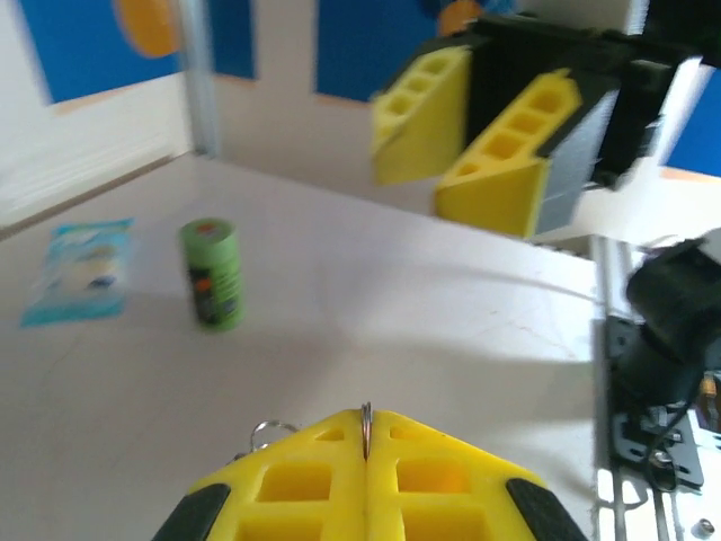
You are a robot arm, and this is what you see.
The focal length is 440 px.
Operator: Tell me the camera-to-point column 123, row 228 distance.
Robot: ~56.8 cm
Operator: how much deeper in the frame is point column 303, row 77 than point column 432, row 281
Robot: ~19.1 cm
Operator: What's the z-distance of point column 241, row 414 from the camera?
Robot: ~37.8 cm
